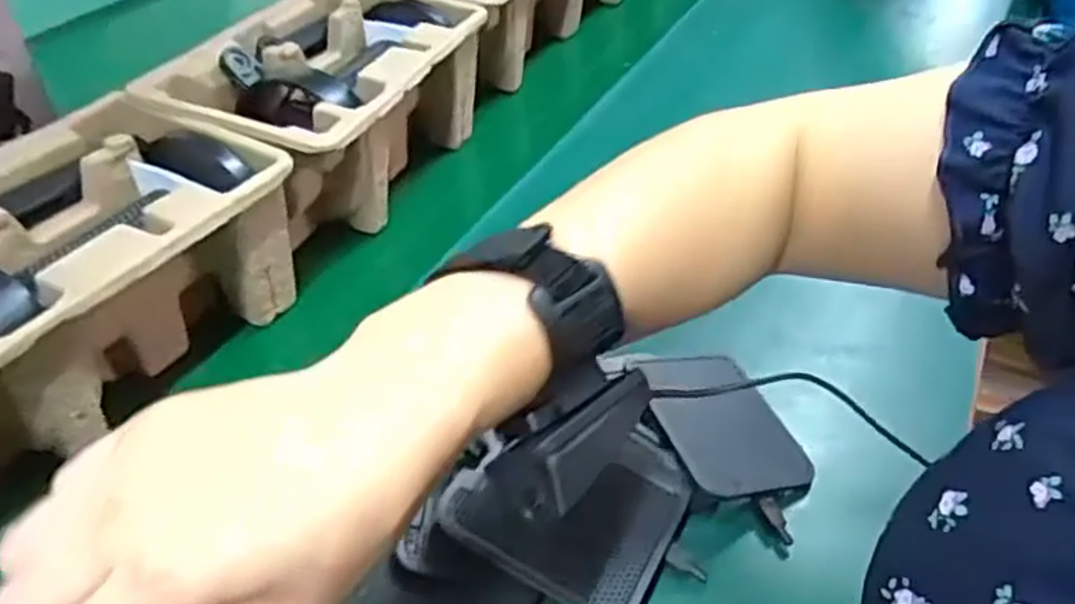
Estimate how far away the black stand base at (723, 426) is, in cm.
46.9
